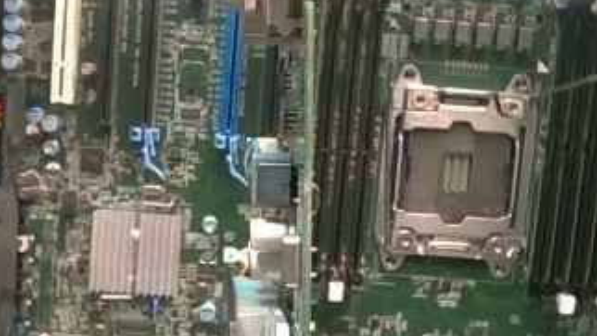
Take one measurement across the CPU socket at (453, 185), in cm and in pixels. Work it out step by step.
Actual size ~ 8.3 cm
Edges: (448, 256), (462, 90)
Size in pixels = sqrt((462 - 448)**2 + (256 - 90)**2) = 167 px
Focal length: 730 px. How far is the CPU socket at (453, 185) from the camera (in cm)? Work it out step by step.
Depth = focal length * actual size / size in pixels = 730 * 8.3 / 167 = 36.3 cm
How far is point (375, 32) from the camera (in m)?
0.356
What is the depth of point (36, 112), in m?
0.358
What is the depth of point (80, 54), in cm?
35.9
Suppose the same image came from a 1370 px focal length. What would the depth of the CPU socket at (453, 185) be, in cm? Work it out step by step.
Depth = focal length * actual size / size in pixels = 1370 * 8.3 / 167 = 68.1 cm
